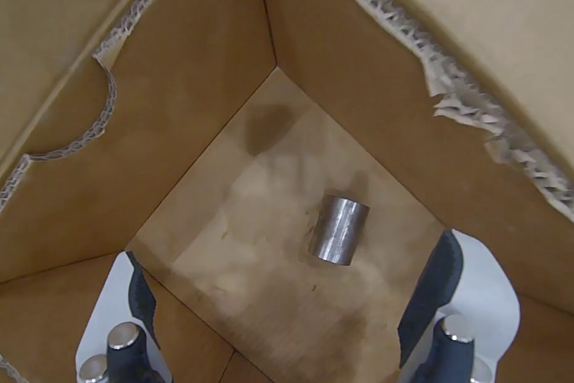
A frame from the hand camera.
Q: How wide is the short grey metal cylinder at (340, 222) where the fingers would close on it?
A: Somewhere near 0.037 m.
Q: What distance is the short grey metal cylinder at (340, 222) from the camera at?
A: About 0.239 m.
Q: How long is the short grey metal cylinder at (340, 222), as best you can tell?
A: Approximately 0.052 m.
